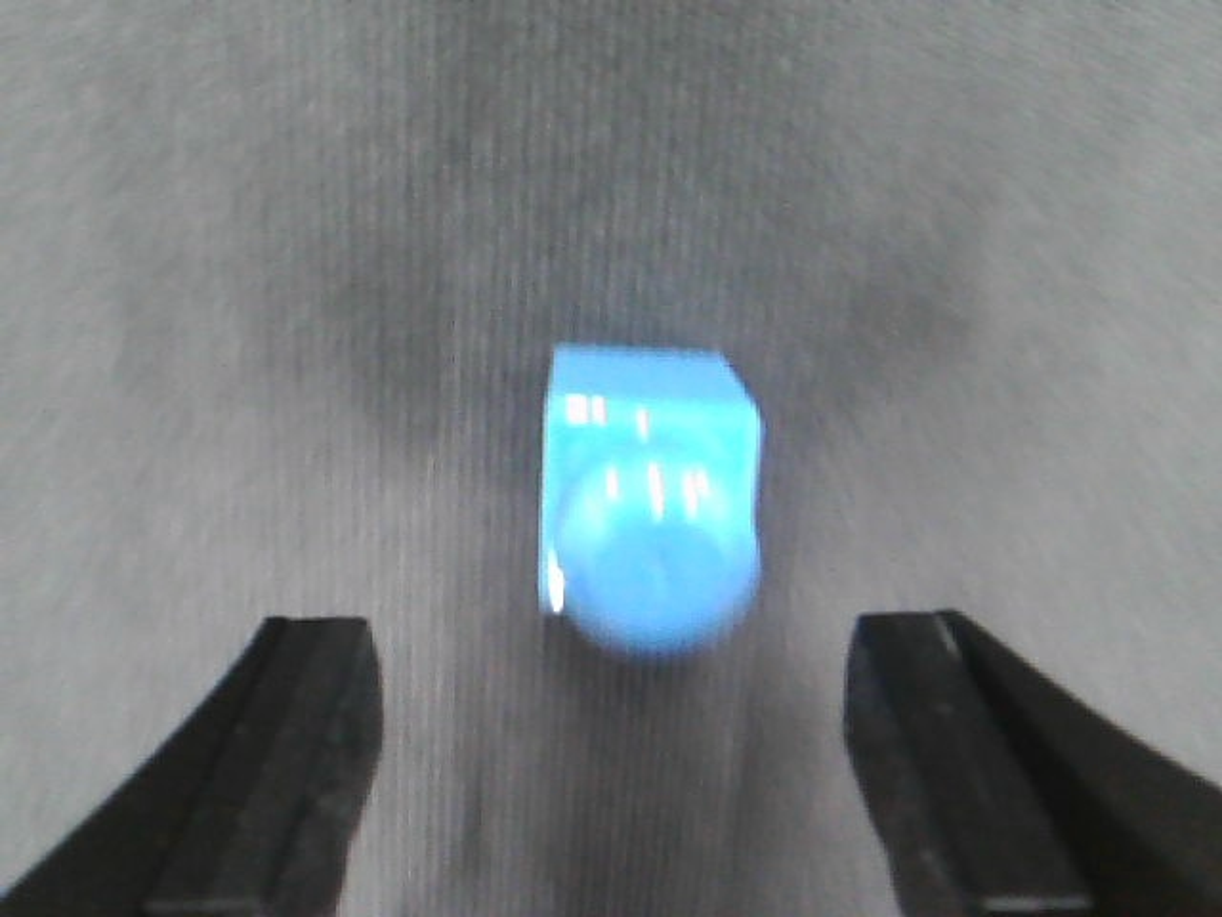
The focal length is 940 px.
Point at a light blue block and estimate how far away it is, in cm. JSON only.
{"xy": [652, 430], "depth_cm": 13.5}
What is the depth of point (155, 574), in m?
0.176
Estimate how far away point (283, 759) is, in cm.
8.4
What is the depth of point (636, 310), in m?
0.165
